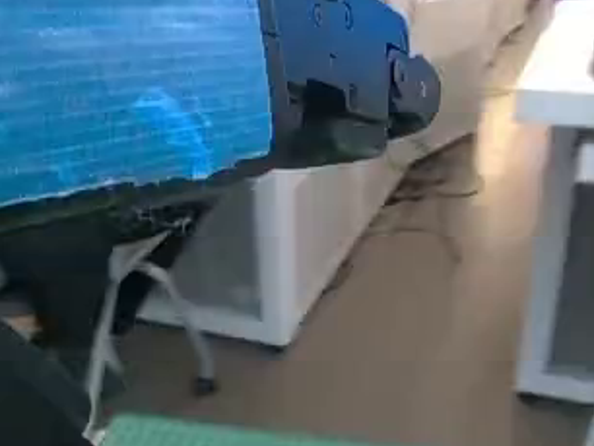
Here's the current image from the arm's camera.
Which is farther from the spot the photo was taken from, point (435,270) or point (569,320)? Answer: point (435,270)
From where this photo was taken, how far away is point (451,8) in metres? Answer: 2.39
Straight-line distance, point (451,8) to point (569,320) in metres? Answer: 1.35
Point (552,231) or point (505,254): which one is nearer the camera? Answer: point (552,231)
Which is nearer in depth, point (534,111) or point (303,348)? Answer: point (534,111)
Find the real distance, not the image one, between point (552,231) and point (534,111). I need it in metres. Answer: 0.26
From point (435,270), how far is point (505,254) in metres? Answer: 0.22
